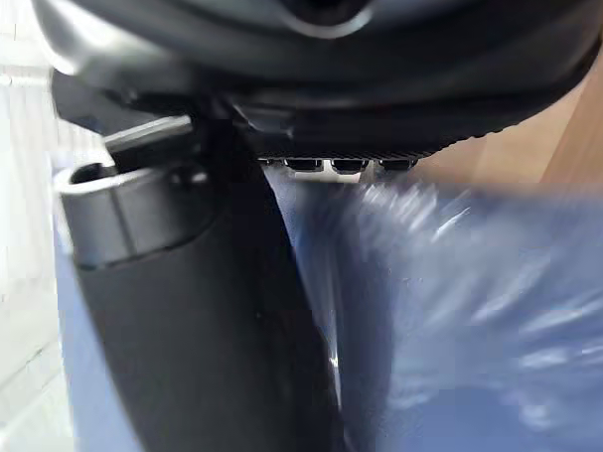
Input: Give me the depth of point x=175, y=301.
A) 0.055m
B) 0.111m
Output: A) 0.055m
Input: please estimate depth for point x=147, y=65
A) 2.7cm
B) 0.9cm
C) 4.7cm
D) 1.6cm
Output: C) 4.7cm
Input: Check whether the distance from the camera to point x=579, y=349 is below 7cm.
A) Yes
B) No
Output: B) No
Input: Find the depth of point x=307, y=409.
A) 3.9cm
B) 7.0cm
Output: B) 7.0cm
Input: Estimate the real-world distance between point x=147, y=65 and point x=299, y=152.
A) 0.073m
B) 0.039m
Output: B) 0.039m
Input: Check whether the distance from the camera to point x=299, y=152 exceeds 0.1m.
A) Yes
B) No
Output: B) No
